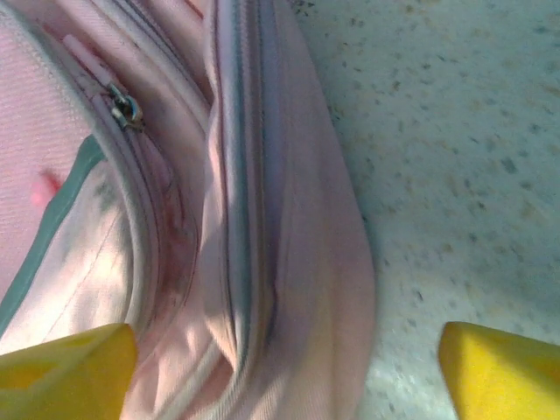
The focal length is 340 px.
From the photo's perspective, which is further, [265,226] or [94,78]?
[94,78]

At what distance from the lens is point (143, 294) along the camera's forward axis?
0.349 ft

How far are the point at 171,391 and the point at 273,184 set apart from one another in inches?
3.17

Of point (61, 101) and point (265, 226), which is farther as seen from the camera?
point (61, 101)

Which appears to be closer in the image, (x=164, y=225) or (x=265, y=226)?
(x=265, y=226)

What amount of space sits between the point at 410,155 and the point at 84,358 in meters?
0.111

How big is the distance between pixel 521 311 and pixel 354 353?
0.055 m

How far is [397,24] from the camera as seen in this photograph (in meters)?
0.116

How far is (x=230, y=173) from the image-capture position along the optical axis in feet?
0.276

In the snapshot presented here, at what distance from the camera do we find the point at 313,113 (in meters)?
0.101

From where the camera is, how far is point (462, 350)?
83mm

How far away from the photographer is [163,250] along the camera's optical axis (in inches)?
4.38

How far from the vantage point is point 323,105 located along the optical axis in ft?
0.354

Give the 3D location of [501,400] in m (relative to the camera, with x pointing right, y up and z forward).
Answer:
(0.045, -0.038, 0.069)

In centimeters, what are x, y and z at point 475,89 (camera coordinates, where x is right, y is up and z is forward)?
(6.2, 3.9, 10.8)

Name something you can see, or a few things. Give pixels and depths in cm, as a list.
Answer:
- zip track (256, 219): 8.6 cm

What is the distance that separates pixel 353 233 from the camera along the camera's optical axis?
0.114m

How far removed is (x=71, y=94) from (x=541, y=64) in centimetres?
14.4
